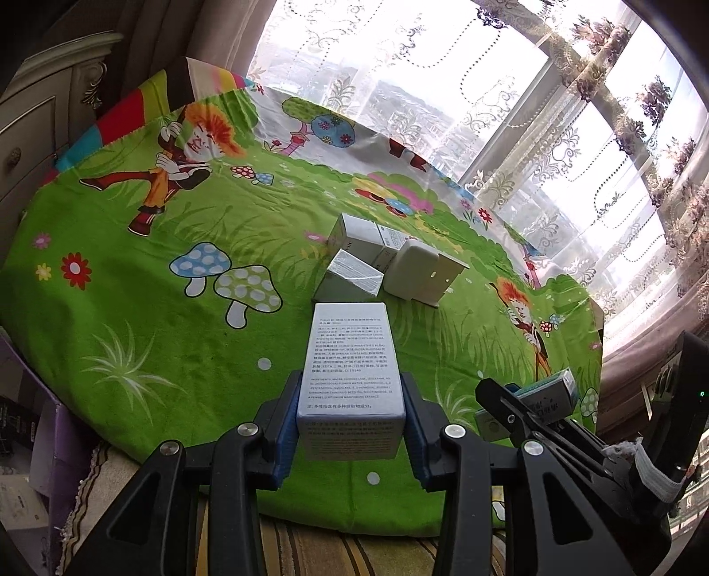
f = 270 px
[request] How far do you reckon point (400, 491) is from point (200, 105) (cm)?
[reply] 50.4 cm
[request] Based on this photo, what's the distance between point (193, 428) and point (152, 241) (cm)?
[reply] 16.7 cm
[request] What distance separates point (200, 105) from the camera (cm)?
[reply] 27.1 cm
